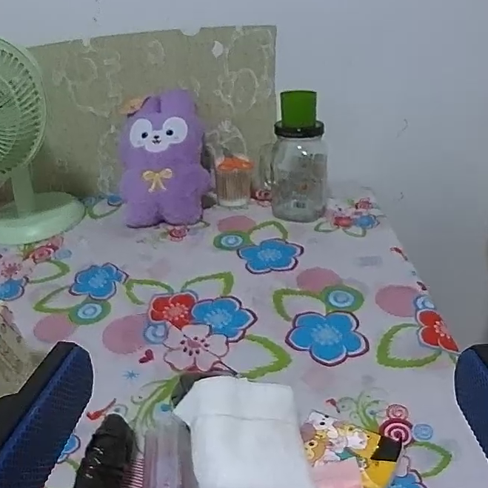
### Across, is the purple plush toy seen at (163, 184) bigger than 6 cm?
Yep.

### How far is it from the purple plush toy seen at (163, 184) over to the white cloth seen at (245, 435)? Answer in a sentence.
The direct distance between the purple plush toy seen at (163, 184) and the white cloth seen at (245, 435) works out to 45.5 cm.

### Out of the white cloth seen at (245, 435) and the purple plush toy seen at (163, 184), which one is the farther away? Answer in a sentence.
Between the white cloth seen at (245, 435) and the purple plush toy seen at (163, 184), the more distant from the lens is the purple plush toy.

